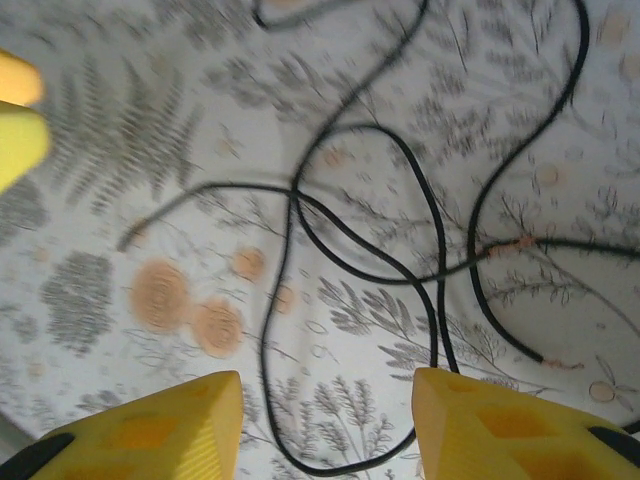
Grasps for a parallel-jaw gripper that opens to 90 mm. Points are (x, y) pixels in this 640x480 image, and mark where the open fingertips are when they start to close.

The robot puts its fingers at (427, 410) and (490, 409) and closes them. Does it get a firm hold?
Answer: No

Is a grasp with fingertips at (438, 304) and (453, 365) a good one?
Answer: No

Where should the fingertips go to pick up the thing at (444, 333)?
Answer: [[414, 328], [475, 322]]

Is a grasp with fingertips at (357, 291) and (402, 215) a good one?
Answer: Yes

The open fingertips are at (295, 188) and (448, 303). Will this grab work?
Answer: No

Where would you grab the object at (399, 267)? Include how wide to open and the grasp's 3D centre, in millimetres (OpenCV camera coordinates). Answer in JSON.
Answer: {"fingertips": [[345, 263], [379, 217]], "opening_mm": 27, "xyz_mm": [18, 0, 182]}

